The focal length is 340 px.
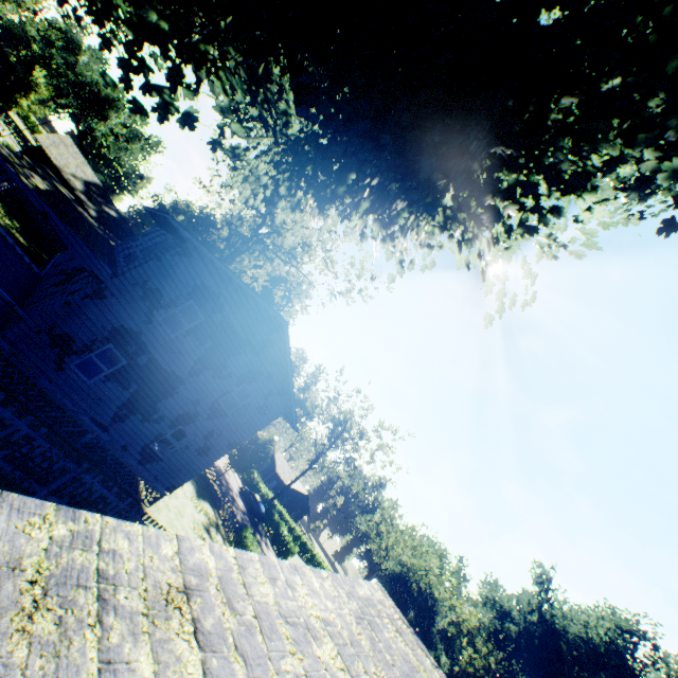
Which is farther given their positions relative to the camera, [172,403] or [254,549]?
[254,549]

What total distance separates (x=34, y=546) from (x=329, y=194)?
8.94 meters

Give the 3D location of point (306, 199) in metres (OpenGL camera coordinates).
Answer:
(-0.92, 3.96, -9.62)

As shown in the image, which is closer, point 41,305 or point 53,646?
point 53,646

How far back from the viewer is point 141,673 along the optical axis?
206cm

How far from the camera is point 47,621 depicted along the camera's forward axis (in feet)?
6.35

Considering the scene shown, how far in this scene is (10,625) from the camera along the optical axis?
180cm

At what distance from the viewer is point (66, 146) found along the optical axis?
1270 inches

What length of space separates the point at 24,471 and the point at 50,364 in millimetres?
3897

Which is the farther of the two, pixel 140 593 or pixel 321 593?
pixel 321 593

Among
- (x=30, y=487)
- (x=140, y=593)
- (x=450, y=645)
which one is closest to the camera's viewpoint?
(x=140, y=593)

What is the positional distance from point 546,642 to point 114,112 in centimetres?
12098

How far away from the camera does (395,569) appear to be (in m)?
67.7

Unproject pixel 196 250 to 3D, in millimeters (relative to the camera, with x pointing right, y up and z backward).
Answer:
(-5875, 3647, -13977)

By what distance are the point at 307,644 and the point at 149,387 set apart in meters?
14.0

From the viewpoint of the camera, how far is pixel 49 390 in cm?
1295

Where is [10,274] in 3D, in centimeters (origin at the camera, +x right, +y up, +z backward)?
(-1531, 298, -1578)

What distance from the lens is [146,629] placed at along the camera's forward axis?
230 cm

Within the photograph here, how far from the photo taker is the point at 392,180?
4.61 metres

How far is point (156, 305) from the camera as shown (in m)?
13.9

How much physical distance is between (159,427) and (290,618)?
14.5 metres

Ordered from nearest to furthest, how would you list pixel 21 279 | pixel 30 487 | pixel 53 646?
pixel 53 646, pixel 30 487, pixel 21 279

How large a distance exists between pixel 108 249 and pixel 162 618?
18426mm
